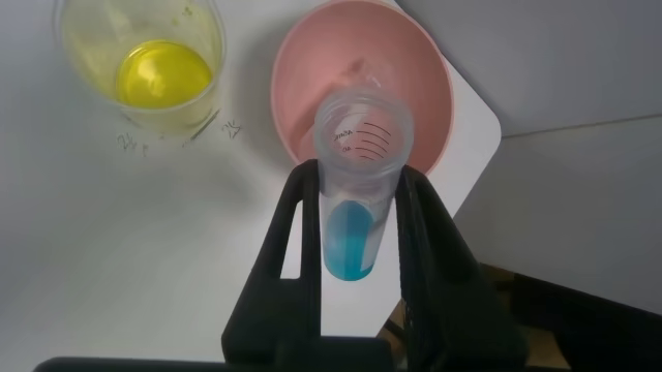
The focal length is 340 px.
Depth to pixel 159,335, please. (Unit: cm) Pixel 159,335 sits about 27.3 cm away.
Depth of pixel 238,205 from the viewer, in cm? The camera is 29.2 cm from pixel 238,205.
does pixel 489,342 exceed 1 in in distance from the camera Yes.
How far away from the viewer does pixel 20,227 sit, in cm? The camera is 24.0 cm from pixel 20,227.
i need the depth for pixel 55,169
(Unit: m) The depth is 0.246 m.
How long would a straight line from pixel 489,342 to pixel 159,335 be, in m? Around 0.282 m.
